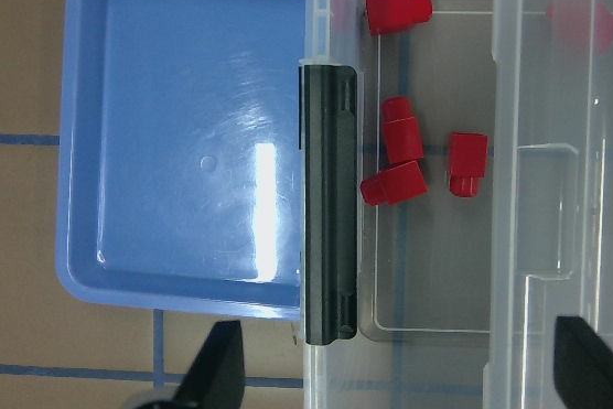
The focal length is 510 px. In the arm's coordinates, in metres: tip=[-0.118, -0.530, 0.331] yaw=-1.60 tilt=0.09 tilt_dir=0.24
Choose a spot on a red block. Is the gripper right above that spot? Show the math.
Red block: pixel (395, 11)
Where the gripper would land: (380, 202)
Offset right in the image ≈ 0.015 m
Offset up in the image ≈ 0.169 m
Image right, in the arm's axes = (cos(yaw), sin(yaw)) = (cos(-1.60), sin(-1.60)) = (-0.029, -1.000)
Image up, in the arm's axes = (-sin(yaw), cos(yaw)) = (1.000, -0.029)
Move = offset right × image right + offset up × image up = 0.015 × (-0.029, -1.000) + 0.169 × (1.000, -0.029) = (0.169, -0.020) m
New position = tip + move = (-0.118, -0.530) + (0.169, -0.020) = (0.051, -0.550) m
Distance to move = √(0.169² + (-0.020)²) = 0.170 m
Lined up (within 0.02 m)? 0.170 ≥ 0.02, so no
